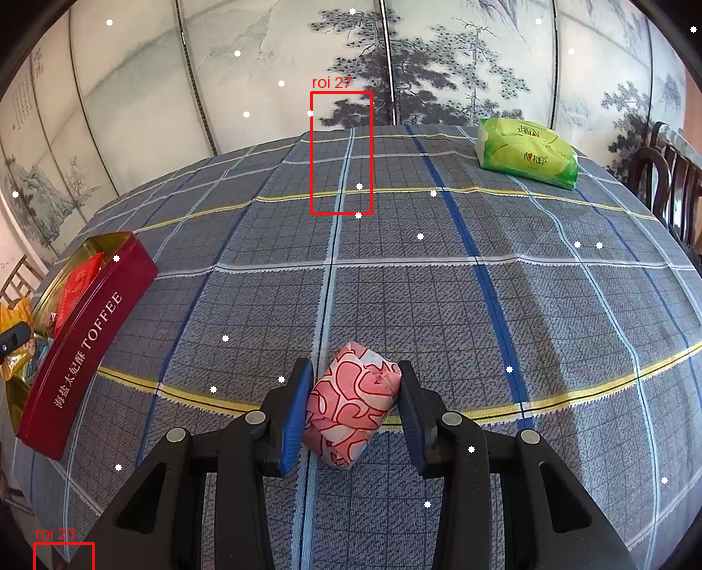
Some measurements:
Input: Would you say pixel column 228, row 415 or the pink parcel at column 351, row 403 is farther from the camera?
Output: Pixel column 228, row 415.
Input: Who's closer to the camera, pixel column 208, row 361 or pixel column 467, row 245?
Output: Pixel column 208, row 361.
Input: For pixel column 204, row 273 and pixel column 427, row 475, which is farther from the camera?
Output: Pixel column 204, row 273.
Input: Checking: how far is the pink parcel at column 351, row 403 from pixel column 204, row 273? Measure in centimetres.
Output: 17.8 cm.
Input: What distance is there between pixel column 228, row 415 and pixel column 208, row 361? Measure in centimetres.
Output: 4.1 cm.
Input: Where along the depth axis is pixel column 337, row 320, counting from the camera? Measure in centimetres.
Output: 16.0 cm.
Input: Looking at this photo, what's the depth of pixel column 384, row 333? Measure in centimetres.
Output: 14.9 cm.
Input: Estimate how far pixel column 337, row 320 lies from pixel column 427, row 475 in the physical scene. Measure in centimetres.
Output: 10.8 cm.
